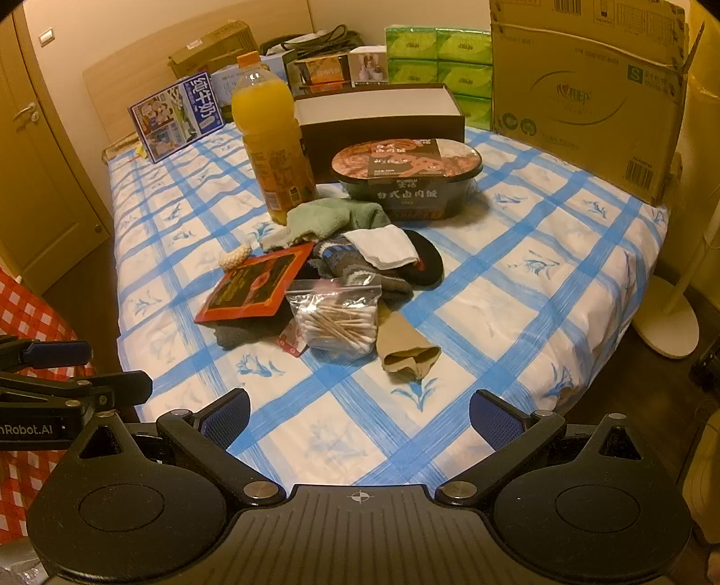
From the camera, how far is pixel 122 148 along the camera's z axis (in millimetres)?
1220

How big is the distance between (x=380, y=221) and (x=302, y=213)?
0.10m

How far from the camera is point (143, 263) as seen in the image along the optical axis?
1.708 feet

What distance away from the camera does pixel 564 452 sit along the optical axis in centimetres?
7.1

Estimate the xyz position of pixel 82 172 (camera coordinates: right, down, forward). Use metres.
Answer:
(-1.507, -0.684, 1.302)

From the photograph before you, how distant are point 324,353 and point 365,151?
30.7 cm

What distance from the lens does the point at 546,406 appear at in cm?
28.7

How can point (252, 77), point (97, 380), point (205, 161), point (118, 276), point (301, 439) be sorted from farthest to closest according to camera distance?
1. point (205, 161)
2. point (118, 276)
3. point (252, 77)
4. point (301, 439)
5. point (97, 380)

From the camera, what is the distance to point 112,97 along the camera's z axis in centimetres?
116.3

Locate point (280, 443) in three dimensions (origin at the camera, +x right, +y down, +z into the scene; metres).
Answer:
(-0.074, 0.140, 0.290)

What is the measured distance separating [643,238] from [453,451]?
1.526ft

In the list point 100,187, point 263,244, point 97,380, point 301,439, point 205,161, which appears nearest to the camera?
point 97,380

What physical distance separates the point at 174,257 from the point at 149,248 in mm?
93

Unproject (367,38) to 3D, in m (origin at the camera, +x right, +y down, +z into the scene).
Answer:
(0.037, -1.329, 1.408)

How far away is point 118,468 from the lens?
1.98 inches

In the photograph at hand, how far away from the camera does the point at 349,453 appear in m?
0.28

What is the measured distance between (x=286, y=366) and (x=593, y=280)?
0.39 metres

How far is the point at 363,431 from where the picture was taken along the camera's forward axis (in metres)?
0.29

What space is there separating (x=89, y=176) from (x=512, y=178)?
1.98m

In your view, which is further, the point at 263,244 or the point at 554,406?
the point at 263,244

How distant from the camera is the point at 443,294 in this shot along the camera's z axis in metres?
0.39

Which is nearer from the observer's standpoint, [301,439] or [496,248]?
[301,439]

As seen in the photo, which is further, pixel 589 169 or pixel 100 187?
pixel 100 187
